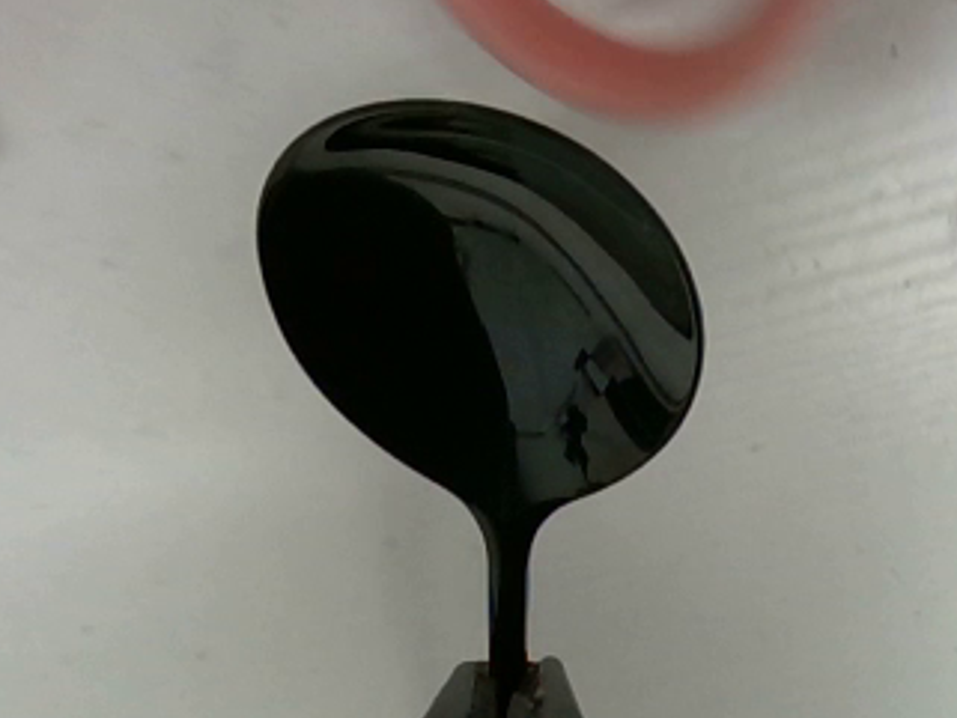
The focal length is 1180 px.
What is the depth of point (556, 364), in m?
0.128
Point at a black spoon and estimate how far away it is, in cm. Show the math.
Pixel: (481, 305)
Edge pixels: (371, 434), (678, 249)
Apparent span = sqrt((678 - 371)**2 + (434 - 249)**2) = 358 px
True span ~ 3.9 cm
Distance = focal length * true span / apparent span = 1180 * 3.9 / 358 = 12.9 cm
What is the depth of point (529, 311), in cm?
12.5
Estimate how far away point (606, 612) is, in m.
0.208
